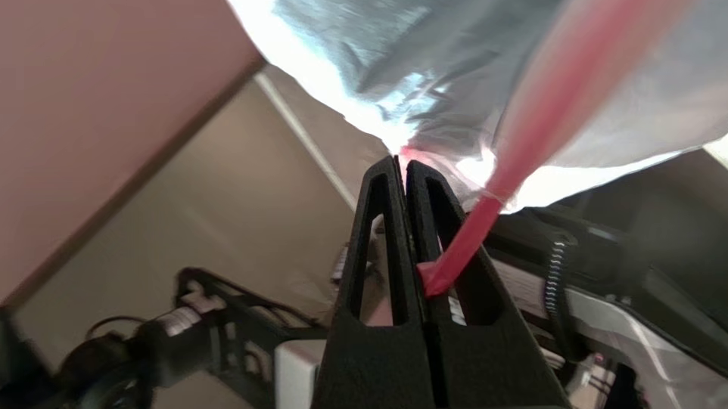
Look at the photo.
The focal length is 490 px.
[request] Is the surface at 69,125 located more distant from the camera compared to the surface at 645,237?
[reply] yes
[request] So how far is the surface at 598,219 from the surface at 132,119? Answer in cm.
[reply] 61.4cm
[request] How far is the surface at 563,209 to the surface at 69,125? Answer in cm.
[reply] 61.4cm
[request] Estimate the real-world distance between the surface at 509,246 and the surface at 69,213. Answer in cm.
[reply] 57.7cm
[request] Identify whichever of the surface at 69,213 and the surface at 598,219 lies farther from the camera.
[reply] the surface at 69,213
[request] What distance separates the surface at 563,209 from the camera? Answer in cm.
[reply] 52.2cm
[request] Checking: how far is the surface at 132,119 from my camera right now? Answer in cm.
[reply] 68.0cm
